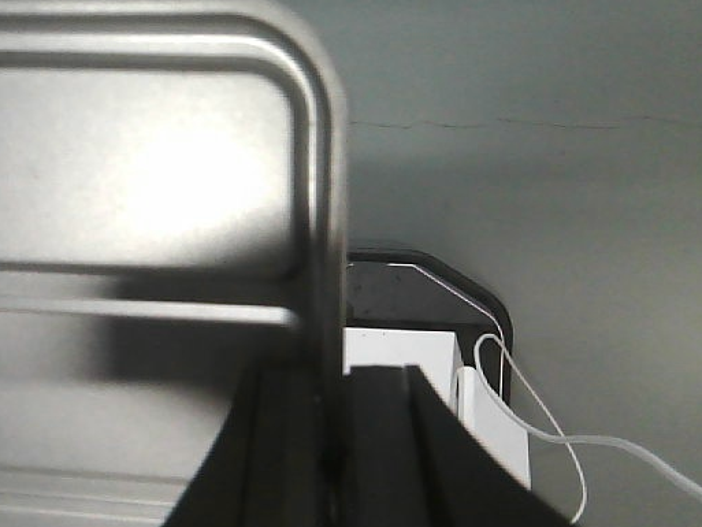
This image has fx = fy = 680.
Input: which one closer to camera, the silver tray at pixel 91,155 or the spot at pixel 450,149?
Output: Pretty sure it's the silver tray at pixel 91,155.
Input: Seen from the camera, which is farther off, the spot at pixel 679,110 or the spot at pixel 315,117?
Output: I'd go with the spot at pixel 679,110.
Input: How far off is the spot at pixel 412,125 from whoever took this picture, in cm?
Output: 98.2 cm, roughly.
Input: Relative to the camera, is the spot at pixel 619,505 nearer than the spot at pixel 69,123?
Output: no
